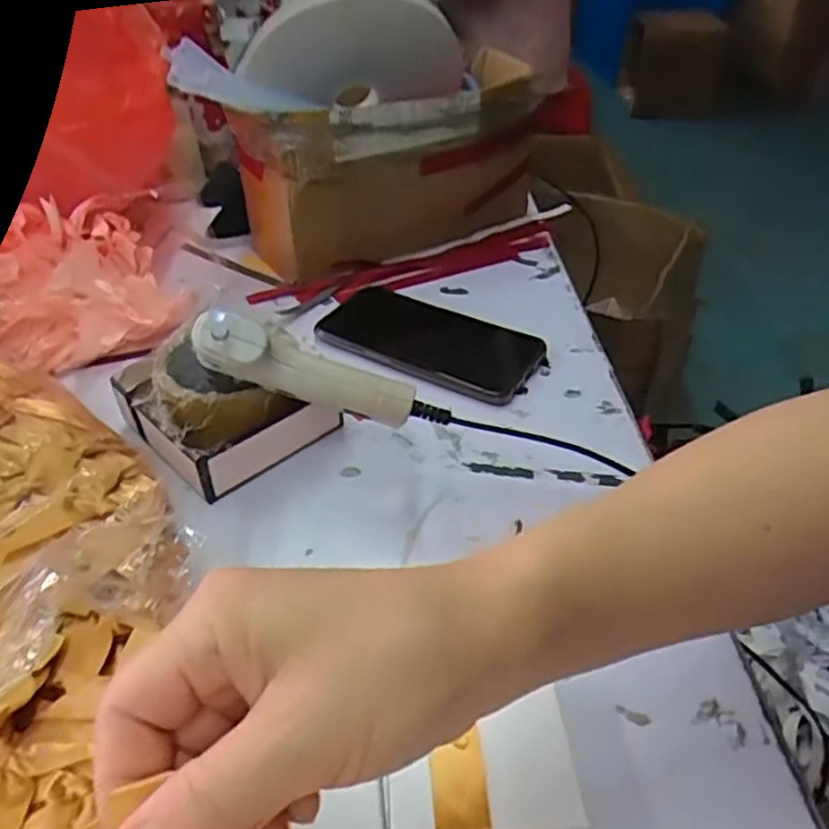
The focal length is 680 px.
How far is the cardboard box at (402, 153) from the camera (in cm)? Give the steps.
Edge pixels: (238, 164), (542, 100)
True span parallel to the image plane ≈ 26.3 cm
Span in the image = √((542 − 238)² + (164 − 100)²) = 311 px
Distance = focal length × true span / span in the image = 680 × 26.3 / 311 = 57.5 cm
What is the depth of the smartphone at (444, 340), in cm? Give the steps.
Edge pixels: (332, 310), (530, 376)
True span parallel to the image plane ≈ 15.2 cm
Span in the image = √((530 − 332)² + (376 − 310)²) = 209 px
Distance = focal length × true span / span in the image = 680 × 15.2 / 209 = 49.5 cm
